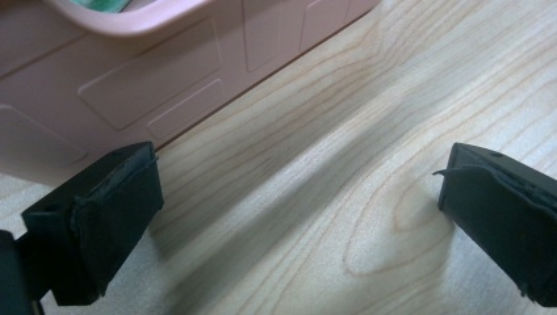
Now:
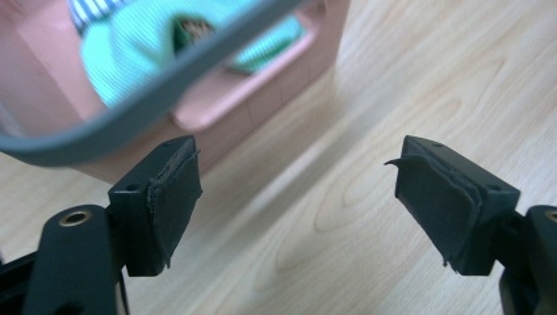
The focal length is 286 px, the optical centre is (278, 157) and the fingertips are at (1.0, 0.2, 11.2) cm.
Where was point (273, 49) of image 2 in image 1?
out of view
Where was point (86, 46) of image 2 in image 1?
out of view
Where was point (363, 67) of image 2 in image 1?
[425, 12]
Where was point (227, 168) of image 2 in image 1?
[198, 146]
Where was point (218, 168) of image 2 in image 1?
[183, 145]
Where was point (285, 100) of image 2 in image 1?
[306, 47]
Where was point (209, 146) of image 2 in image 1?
[164, 94]
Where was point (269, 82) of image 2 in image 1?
out of view
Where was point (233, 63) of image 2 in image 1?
out of view
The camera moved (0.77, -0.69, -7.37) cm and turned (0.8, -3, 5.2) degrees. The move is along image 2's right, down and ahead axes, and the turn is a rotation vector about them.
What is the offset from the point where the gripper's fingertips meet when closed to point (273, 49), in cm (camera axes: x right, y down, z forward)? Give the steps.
Same point in image 1: out of view, so can't triangulate
Depth by eye: about 17.9 cm
Right of the camera = (x - centre x) * depth / focal length = (273 - 278) * 17.9 / 286 = -0.3 cm
Down from the camera = (y - centre y) * depth / focal length = (49 - 157) * 17.9 / 286 = -6.8 cm
Offset = (right, down, depth) - fingertips = (-0.3, -6.8, 17.9) - (1.0, 0.2, 11.2) = (-1.3, -7.0, 6.7) cm
Between the fingers? no
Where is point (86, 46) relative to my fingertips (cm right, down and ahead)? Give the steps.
Same point in image 1: out of view, so can't triangulate
Depth by eye: about 18.8 cm
Right of the camera: about -12.8 cm
Down from the camera: about -7.4 cm
Offset = (right, down, depth) - fingertips = (-12.8, -7.4, 18.8) - (1.0, 0.2, 11.2) = (-13.8, -7.6, 7.6) cm
Between the fingers? no
